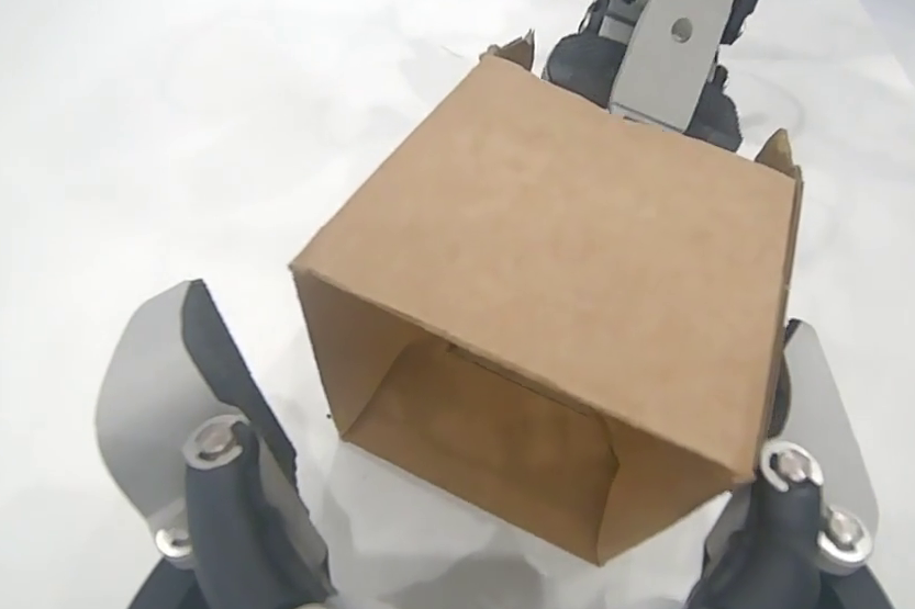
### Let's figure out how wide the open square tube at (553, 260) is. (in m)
0.081

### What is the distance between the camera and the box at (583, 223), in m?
0.099

